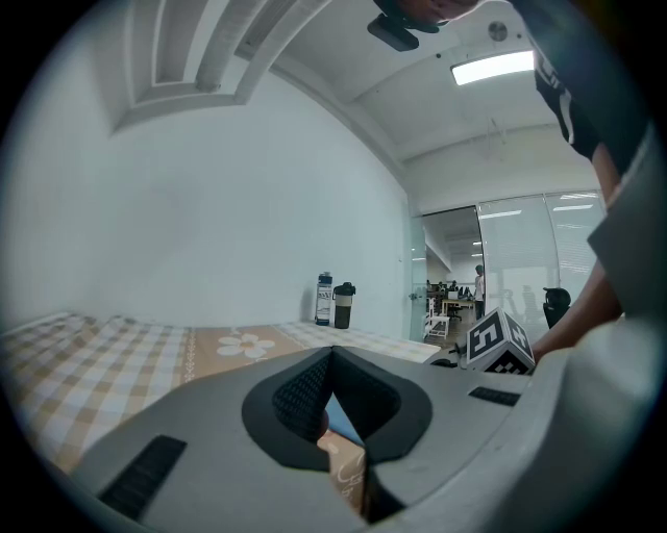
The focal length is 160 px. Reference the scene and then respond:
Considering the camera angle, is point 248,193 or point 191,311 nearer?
point 191,311

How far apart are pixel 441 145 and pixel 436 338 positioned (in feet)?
12.94

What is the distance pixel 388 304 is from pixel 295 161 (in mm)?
1440

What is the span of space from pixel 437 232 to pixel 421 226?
211.2 centimetres

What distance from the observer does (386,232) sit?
1.54 meters

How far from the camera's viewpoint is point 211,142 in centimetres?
48.1

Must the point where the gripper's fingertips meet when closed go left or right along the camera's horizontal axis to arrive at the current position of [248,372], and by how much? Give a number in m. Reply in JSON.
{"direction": "left", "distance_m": 0.048}

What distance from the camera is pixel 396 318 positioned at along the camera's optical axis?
1648mm

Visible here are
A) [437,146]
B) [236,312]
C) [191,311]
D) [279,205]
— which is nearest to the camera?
[191,311]

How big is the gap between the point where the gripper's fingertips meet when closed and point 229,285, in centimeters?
61.7

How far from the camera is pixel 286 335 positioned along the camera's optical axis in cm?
54.8

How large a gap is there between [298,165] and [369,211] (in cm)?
74.1

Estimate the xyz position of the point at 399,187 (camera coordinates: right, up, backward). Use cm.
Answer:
(91.1, 109.2, -197.2)

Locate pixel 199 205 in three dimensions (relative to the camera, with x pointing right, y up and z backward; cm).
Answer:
(-52.4, 23.5, -47.9)

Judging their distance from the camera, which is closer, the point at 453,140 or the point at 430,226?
the point at 453,140

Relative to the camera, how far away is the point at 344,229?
107.5 cm

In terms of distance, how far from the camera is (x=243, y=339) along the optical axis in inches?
17.38

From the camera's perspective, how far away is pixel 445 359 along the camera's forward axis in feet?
0.66

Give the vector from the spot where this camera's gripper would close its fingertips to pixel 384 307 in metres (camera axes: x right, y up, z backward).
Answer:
(0.468, -0.349, -1.331)

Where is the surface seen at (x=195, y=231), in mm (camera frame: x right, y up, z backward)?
(-523, 129, -472)

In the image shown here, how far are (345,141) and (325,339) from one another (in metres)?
1.51

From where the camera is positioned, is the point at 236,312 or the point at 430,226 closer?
the point at 236,312

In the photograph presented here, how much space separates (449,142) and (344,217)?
9.139 feet

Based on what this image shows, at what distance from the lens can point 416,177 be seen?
254.6cm

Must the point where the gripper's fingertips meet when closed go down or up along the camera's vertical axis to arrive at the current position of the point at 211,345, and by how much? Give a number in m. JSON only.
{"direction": "down", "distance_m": 0.173}

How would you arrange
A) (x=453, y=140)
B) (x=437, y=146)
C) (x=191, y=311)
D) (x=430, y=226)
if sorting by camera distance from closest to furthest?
(x=191, y=311), (x=453, y=140), (x=437, y=146), (x=430, y=226)

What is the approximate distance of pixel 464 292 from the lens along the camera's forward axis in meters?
4.03
